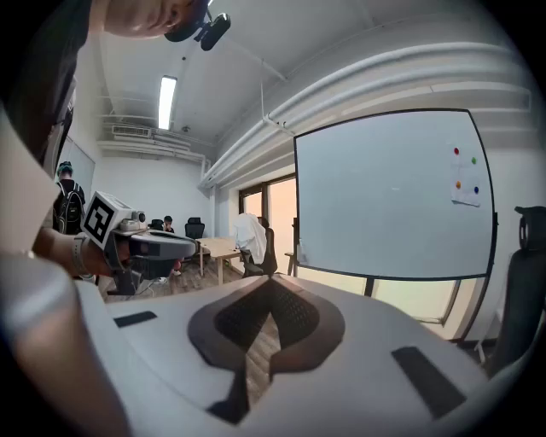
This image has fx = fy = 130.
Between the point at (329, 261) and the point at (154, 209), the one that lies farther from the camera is the point at (154, 209).
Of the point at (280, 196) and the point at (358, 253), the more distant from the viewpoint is the point at (280, 196).
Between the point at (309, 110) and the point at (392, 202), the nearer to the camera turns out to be the point at (392, 202).
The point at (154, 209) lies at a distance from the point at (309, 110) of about 3586 mm.
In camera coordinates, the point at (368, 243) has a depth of 570 mm.
